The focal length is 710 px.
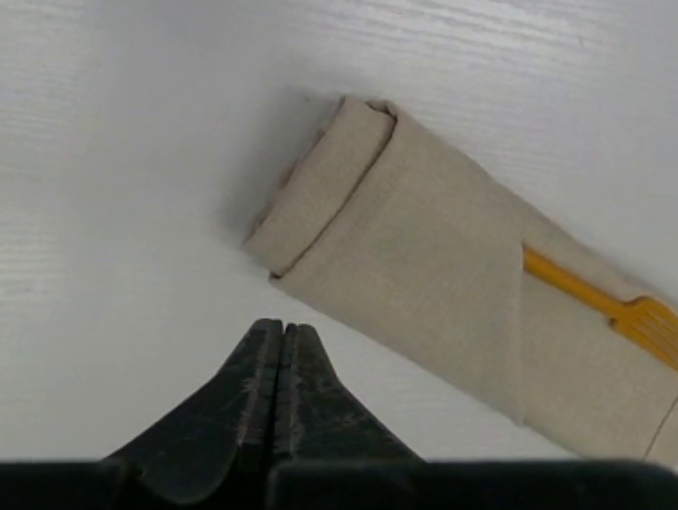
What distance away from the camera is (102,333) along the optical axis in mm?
288

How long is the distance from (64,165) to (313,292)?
0.352ft

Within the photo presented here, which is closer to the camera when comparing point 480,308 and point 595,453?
point 480,308

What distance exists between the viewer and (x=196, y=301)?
0.294 meters

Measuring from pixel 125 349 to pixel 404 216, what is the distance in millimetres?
129

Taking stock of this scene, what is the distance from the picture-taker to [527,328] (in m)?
0.317

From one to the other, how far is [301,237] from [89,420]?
12.4 cm

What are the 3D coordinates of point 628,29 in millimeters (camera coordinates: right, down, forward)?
(123, -96, 305)

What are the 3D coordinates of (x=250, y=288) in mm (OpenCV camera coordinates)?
(-38, 14, 299)

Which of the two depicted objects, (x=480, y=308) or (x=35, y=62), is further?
(x=480, y=308)

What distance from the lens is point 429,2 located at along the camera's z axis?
0.915ft

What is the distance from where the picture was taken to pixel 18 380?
0.285 metres

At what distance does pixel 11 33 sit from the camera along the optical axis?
0.243 metres

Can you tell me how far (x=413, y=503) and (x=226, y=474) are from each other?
0.137 ft

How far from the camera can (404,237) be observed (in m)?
0.277

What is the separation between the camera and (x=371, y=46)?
0.279m

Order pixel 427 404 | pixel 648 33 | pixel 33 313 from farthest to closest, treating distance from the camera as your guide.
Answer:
pixel 427 404
pixel 648 33
pixel 33 313

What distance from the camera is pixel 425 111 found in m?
0.293

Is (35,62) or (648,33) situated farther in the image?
(648,33)

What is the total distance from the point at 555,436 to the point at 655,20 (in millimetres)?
196

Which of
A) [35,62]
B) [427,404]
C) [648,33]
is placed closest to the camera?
[35,62]

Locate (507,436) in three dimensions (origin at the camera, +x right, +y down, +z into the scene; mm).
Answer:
(85, 93, 363)

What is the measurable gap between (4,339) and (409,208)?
0.169 metres
